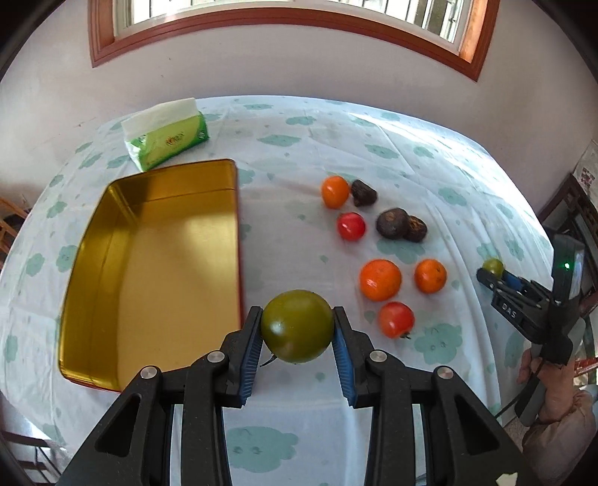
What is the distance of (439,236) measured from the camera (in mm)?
270

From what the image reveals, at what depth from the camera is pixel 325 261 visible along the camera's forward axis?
0.761 ft

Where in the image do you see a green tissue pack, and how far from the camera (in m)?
(166, 136), 0.282 m

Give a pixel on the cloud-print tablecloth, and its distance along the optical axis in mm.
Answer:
(283,239), 243 mm

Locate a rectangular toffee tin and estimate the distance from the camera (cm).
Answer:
(149, 261), 21.1 cm

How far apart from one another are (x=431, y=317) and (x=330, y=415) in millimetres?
140

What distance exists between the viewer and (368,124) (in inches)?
17.49

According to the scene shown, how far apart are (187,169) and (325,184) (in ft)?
0.533

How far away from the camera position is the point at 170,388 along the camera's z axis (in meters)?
0.062

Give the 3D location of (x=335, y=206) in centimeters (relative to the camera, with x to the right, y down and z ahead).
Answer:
(4.5, -5.6, 26.5)

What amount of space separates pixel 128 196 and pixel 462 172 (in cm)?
61.9

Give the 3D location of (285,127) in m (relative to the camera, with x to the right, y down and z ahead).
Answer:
(-0.022, -0.240, 0.389)

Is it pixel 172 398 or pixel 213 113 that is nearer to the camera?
pixel 172 398

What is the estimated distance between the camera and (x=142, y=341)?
0.542 feet

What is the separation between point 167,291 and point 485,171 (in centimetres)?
72.1

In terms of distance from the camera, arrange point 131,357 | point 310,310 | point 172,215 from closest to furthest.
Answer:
point 310,310 < point 131,357 < point 172,215

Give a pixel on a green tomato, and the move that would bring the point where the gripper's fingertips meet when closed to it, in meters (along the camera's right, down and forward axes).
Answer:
[296, 325], offset (0.000, -0.004, -0.033)

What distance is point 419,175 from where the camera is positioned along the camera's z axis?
1.140ft

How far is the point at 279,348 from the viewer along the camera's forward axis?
0.323ft

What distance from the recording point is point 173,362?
16.1 cm

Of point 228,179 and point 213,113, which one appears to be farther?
point 213,113
